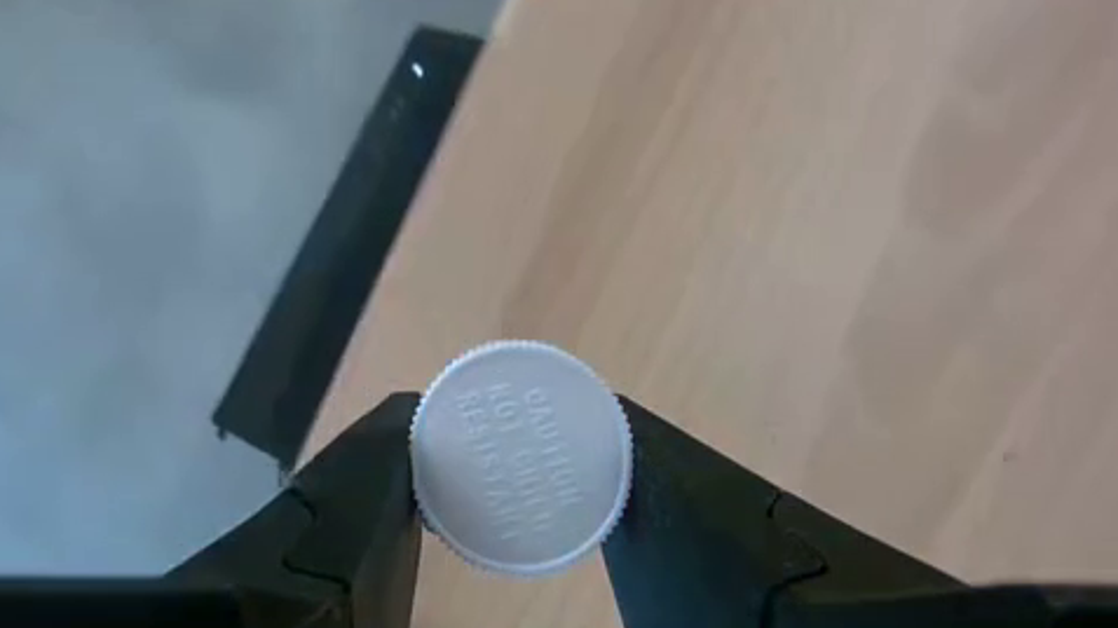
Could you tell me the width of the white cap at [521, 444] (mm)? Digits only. 25
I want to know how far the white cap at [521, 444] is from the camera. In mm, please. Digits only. 86
